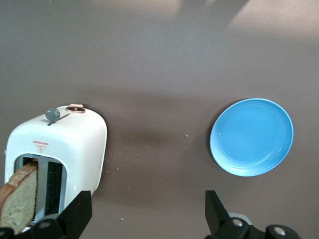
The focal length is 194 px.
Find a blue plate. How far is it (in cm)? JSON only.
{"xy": [251, 137], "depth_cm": 47.8}
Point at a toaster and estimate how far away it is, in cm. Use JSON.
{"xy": [60, 157], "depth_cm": 31.7}
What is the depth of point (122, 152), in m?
0.49
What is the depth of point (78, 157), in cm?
32.4
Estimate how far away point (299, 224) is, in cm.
55.3
